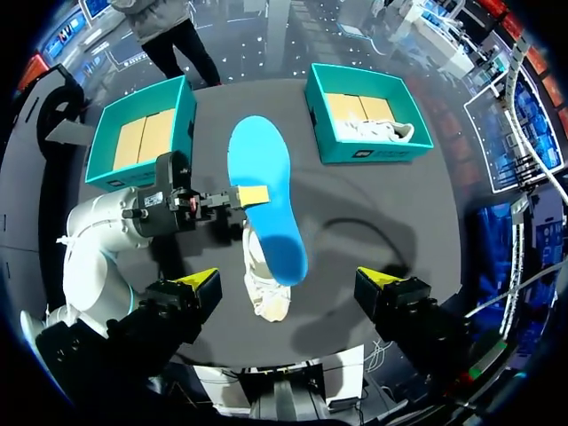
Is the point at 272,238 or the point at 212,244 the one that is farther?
the point at 212,244

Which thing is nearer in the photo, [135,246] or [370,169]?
[135,246]

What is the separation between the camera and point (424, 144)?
496 mm

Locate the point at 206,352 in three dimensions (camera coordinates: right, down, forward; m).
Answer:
(-0.255, 0.463, 0.409)

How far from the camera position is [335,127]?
1.388 ft

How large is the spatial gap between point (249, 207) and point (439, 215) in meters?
0.742

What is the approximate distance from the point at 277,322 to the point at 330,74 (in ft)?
2.573

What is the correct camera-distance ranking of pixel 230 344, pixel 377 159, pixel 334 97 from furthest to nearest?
pixel 334 97 → pixel 377 159 → pixel 230 344

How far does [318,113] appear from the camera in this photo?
0.504m

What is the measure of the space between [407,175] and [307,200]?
39.9 cm

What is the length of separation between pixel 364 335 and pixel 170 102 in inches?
40.56

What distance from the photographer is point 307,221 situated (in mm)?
519

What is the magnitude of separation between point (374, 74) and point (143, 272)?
1.018 m

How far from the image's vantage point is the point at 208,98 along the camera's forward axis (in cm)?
55.7

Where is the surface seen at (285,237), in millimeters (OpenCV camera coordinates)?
(-4, 44, 250)

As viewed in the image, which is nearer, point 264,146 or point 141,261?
point 264,146

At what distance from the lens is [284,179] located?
253 mm

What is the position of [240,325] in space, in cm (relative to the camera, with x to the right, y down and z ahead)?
(-13.4, 34.4, 44.4)

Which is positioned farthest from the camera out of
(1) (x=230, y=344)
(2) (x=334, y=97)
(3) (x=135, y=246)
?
(2) (x=334, y=97)

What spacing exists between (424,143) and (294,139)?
0.452 metres

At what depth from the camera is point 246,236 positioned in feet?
1.352

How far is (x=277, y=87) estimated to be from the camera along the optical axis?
1.939ft

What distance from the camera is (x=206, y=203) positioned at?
0.213 m
